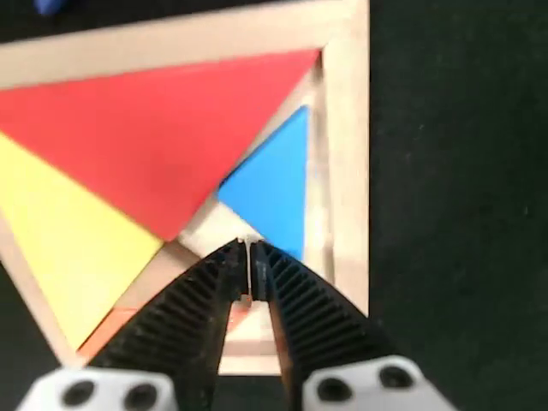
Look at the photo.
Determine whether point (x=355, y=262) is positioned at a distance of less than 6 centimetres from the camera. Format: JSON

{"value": false}

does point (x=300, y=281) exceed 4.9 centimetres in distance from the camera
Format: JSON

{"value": true}

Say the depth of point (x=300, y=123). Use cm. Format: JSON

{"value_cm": 10.5}

